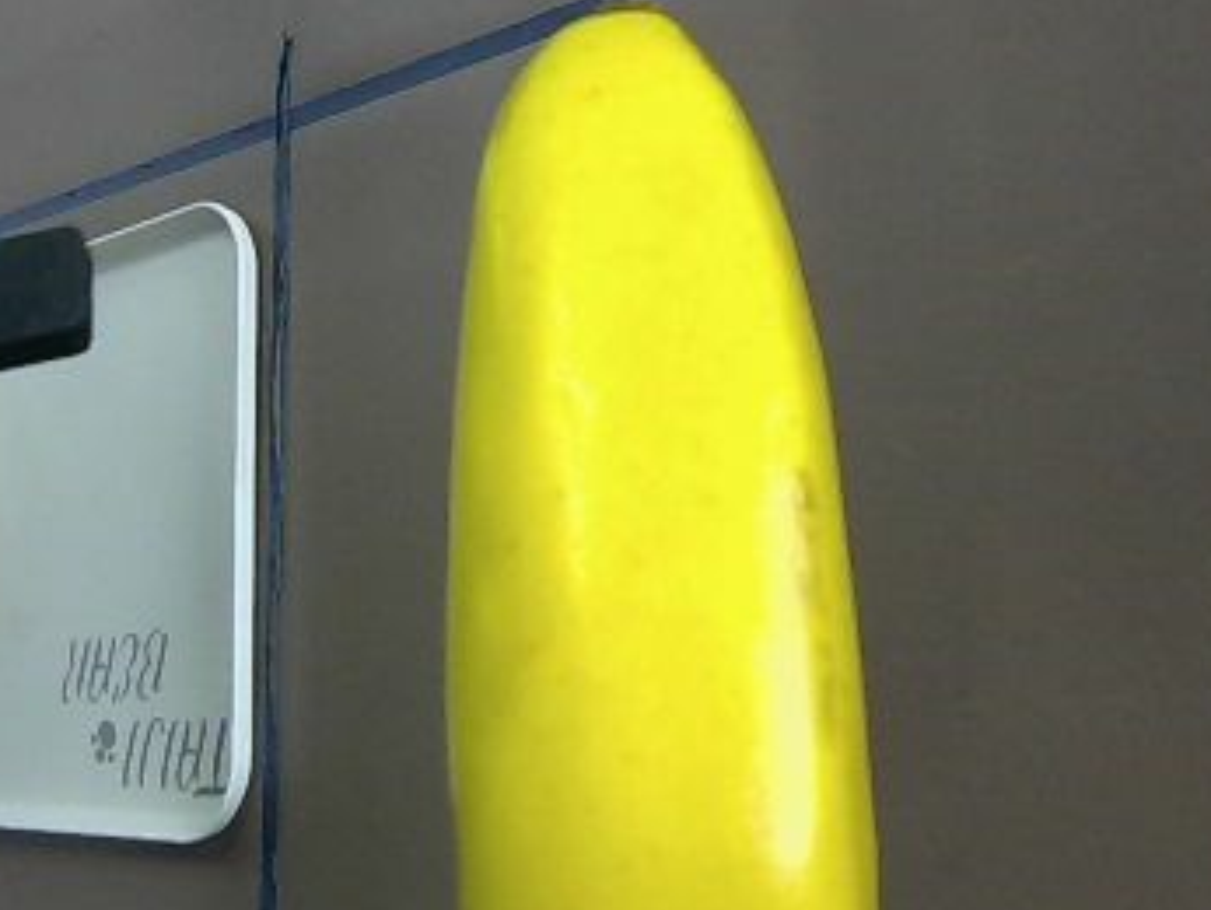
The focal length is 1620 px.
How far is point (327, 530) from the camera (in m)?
0.638
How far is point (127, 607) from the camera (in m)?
0.718
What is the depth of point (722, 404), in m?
0.149
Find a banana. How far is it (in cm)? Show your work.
Pixel: (656, 666)
Opposite edges: (451, 605), (849, 581)
Size in the image = sqrt((849 - 451)^2 + (605 - 581)^2) = 399 px
Real size: about 3.6 cm
Depth = focal length * real size / size in the image = 1620 * 3.6 / 399 = 14.6 cm
